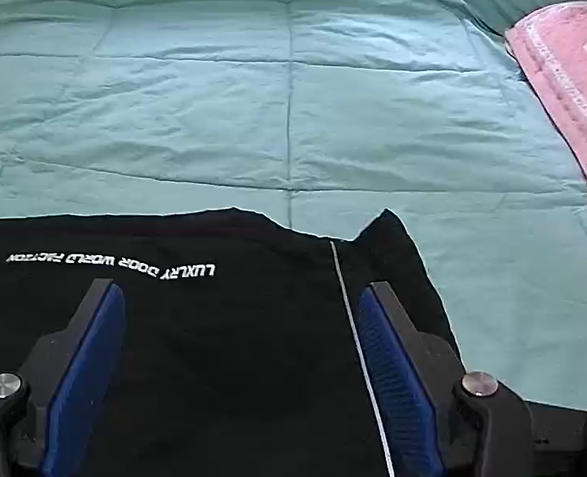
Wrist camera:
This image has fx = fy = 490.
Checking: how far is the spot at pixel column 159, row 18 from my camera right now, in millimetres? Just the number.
916
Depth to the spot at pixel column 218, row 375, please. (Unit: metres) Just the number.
0.295
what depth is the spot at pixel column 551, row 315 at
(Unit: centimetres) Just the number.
45.9
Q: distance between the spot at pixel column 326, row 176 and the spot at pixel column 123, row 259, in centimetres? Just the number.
32.2
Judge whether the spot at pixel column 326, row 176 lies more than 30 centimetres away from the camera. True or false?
True
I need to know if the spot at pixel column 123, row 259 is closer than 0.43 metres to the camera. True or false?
True
